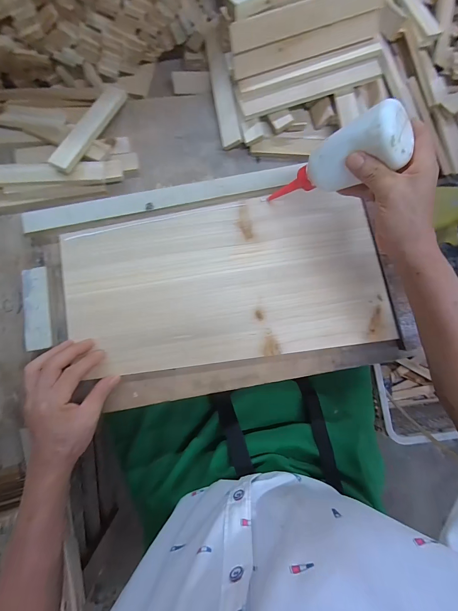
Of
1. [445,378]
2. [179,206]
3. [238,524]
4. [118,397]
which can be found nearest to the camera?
[238,524]

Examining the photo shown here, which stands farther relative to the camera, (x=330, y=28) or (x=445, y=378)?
(x=330, y=28)

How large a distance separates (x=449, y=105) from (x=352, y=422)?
0.51 meters

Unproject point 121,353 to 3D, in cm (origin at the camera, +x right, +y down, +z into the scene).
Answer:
(-13.8, 6.1, 36.6)

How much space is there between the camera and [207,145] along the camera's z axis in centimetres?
43.7

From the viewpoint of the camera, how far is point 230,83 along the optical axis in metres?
0.42

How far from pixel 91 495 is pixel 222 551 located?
75.8 centimetres

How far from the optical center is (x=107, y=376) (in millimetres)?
354

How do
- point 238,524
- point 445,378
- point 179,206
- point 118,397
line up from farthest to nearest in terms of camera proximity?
1. point 179,206
2. point 118,397
3. point 445,378
4. point 238,524

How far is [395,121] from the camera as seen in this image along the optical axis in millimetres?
264

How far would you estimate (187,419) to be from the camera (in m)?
0.44

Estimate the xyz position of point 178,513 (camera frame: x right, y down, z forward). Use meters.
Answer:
(-0.059, 0.241, 0.332)

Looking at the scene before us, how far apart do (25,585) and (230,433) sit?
255mm

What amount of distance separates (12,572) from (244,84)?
0.64 m

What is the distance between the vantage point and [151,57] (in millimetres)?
444

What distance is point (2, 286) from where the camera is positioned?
0.38 m

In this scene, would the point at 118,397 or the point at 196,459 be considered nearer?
the point at 118,397

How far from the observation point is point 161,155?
0.43 meters

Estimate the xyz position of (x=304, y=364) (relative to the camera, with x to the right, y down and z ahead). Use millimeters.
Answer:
(102, 79, 385)

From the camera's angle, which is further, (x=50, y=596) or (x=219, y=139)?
(x=219, y=139)

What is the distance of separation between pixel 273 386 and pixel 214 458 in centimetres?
15.1

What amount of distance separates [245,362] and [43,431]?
0.24 meters

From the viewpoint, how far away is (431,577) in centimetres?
18.4
